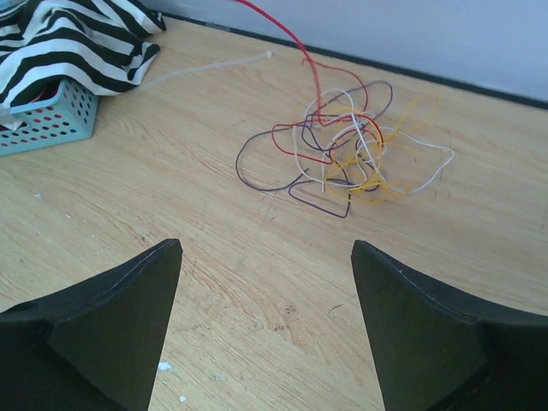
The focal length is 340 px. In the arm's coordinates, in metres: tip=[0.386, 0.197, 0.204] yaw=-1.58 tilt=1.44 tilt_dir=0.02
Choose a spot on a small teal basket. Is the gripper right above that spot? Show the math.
Small teal basket: pixel (62, 119)
Going straight down, the gripper lands at: (311, 337)
Offset right in the picture ≈ -0.310 m
Offset up in the picture ≈ 0.270 m
Picture right, in the arm's axes = (cos(yaw), sin(yaw)) = (cos(-1.58), sin(-1.58)) = (-0.009, -1.000)
Picture up, in the arm's axes = (-sin(yaw), cos(yaw)) = (1.000, -0.009)
Move = offset right * picture right + offset up * picture up = -0.310 * (-0.009, -1.000) + 0.270 * (1.000, -0.009) = (0.273, 0.308) m
Target = tip + move = (0.386, 0.197) + (0.273, 0.308) = (0.659, 0.505) m
Distance to move = sqrt(0.273^2 + 0.308^2) = 0.412 m
Lined up (within 0.02 m)? 0.412 >= 0.02, so no
